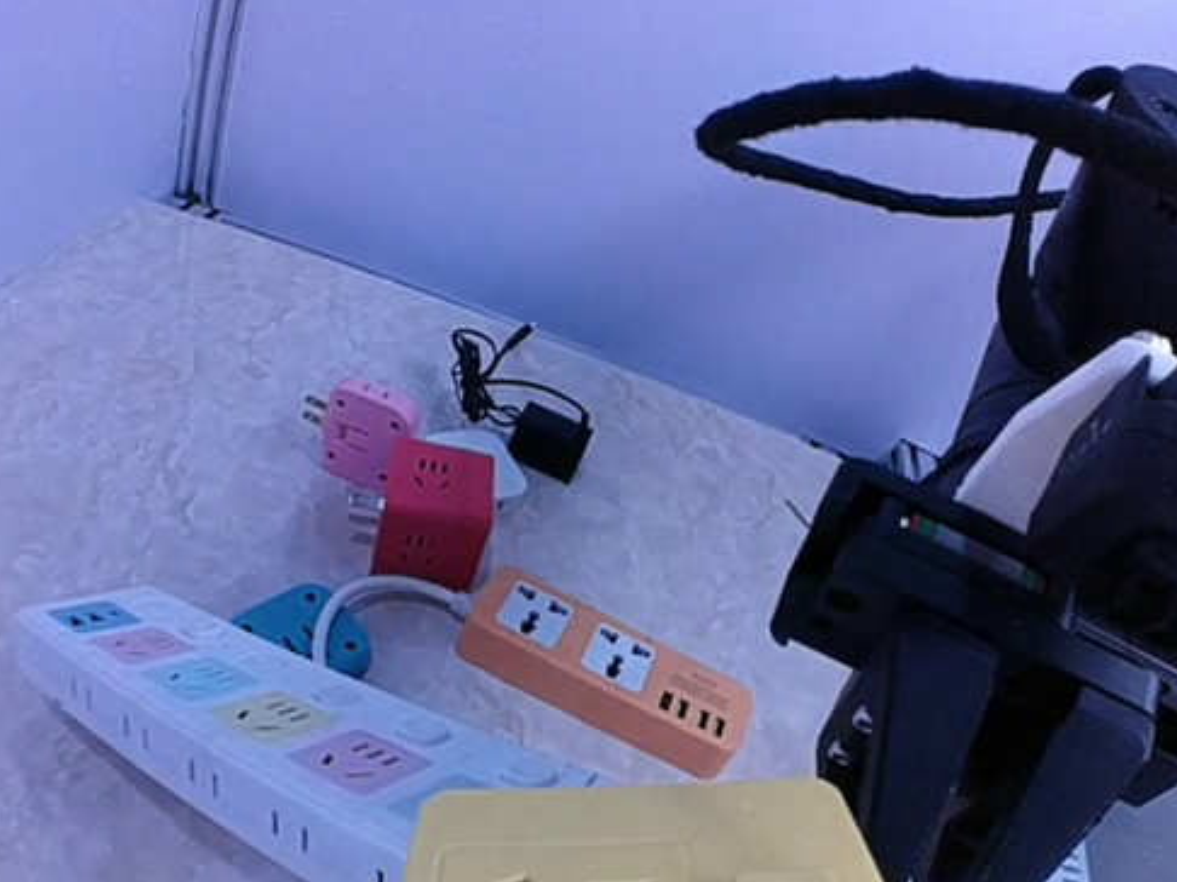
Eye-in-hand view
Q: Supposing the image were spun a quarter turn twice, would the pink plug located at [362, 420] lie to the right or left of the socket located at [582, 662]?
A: right
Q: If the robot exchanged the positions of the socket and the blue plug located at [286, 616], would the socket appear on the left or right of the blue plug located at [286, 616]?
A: left
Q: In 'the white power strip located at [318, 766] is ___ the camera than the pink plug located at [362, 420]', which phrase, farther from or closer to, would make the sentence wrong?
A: farther from
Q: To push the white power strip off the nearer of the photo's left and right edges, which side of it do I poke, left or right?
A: right
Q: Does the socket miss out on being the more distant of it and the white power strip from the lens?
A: no
